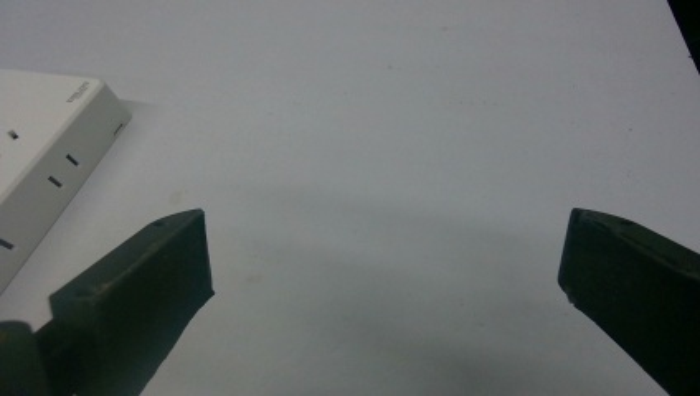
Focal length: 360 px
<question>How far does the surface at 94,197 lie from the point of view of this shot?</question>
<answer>~0.17 m</answer>
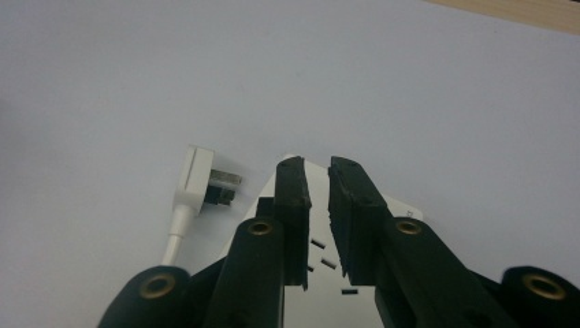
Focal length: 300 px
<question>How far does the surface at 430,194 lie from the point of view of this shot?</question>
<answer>~0.19 m</answer>
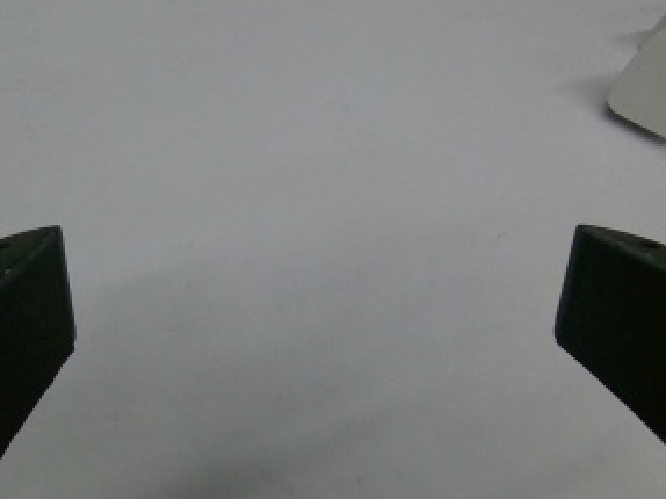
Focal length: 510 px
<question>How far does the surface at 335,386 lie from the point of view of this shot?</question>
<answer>~0.14 m</answer>
